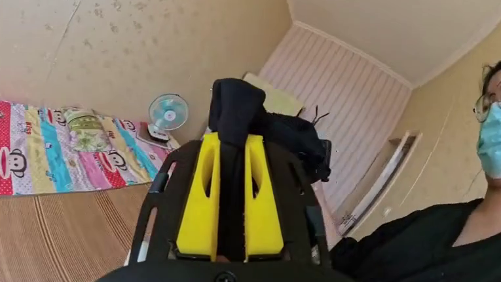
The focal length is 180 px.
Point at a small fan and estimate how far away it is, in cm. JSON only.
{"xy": [166, 112], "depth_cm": 181.6}
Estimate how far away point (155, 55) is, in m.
1.69
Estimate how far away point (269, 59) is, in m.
3.62
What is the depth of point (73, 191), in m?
0.75
